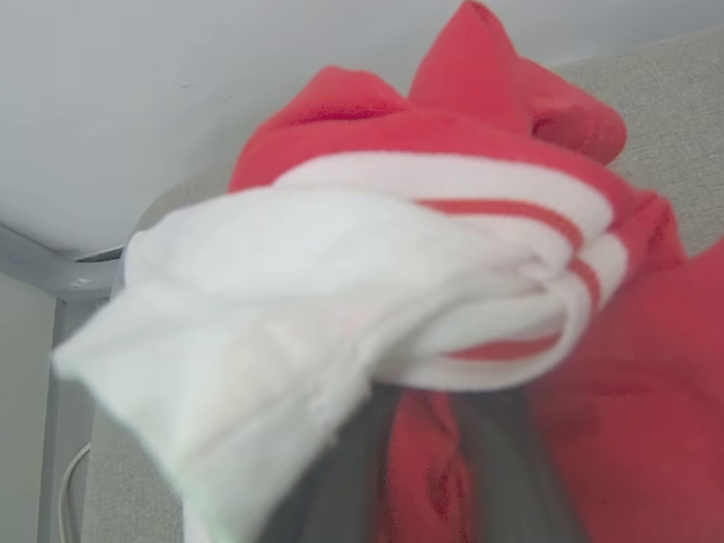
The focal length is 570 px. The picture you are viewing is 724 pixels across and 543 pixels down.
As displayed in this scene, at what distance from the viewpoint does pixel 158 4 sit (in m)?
0.485

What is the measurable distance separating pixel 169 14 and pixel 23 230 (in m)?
0.437

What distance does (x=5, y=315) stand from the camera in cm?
75.5

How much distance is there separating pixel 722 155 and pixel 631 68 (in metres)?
0.088

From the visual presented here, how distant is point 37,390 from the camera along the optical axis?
30.60 inches

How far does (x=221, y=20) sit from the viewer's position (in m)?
0.499

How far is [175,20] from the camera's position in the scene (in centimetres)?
49.9

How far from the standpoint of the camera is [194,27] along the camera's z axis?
50.6 cm

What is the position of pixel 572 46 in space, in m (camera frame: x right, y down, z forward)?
(0.203, -0.219, 0.523)

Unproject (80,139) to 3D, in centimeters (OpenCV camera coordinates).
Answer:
(-29.3, -13.9, 63.3)

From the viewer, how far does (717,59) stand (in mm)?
320

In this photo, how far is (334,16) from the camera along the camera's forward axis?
0.496m

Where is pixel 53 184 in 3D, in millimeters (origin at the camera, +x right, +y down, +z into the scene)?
(-354, -101, 704)

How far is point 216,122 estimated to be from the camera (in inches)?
24.14

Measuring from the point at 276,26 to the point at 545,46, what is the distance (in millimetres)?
250

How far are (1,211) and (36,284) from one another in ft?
0.359

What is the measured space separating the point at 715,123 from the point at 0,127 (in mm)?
647

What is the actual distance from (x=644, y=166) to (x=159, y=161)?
541mm
